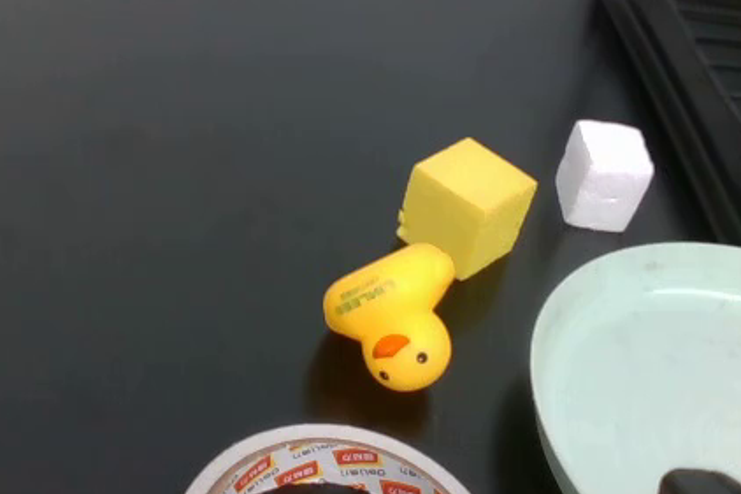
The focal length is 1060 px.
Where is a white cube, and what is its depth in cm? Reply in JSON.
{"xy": [604, 174], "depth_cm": 45.3}
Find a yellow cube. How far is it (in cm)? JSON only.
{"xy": [467, 197], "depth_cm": 40.9}
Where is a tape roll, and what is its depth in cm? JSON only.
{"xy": [292, 456], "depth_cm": 32.6}
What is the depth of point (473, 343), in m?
0.40
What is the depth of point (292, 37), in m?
0.56
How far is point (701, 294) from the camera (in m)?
0.43
